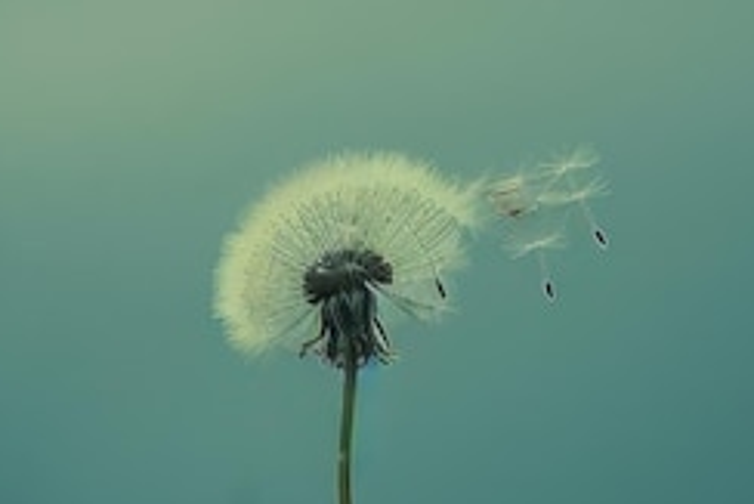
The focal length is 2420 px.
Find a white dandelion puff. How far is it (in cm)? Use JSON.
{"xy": [344, 255], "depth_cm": 35.7}
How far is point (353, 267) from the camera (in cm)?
35.5
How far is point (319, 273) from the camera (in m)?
0.356
